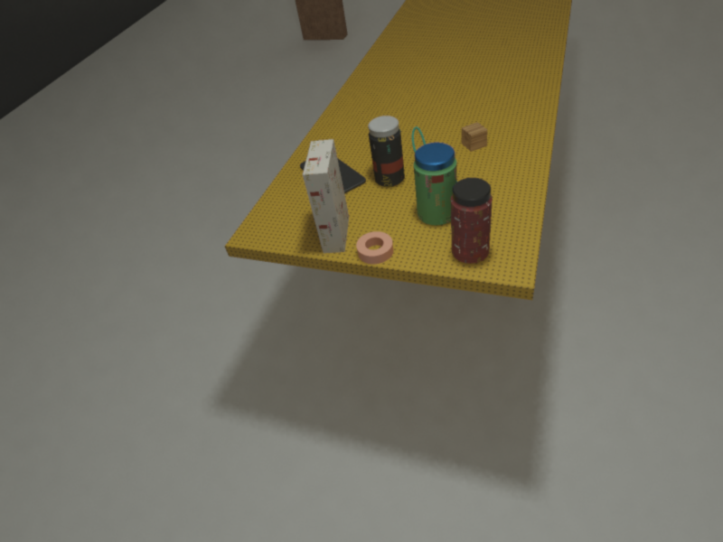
**How far into the scene is the jar at [435, 182], counting from the camera?
(1) 0.808 m
(2) 0.301 m
(3) 0.493 m**
1

**Could you figure out which of point [678, 121] and the box at [326, 195] is farther away?
(1) the box at [326, 195]
(2) point [678, 121]**
2

**How far off is point [328, 471] from whoever took this picture?
(1) 2.723 m
(2) 1.261 m
(3) 5.879 m**
2

**Find the distance between point [441, 219] and the camera.
(1) 2.875 m
(2) 1.574 m
(3) 5.249 m
(4) 0.862 m**
4

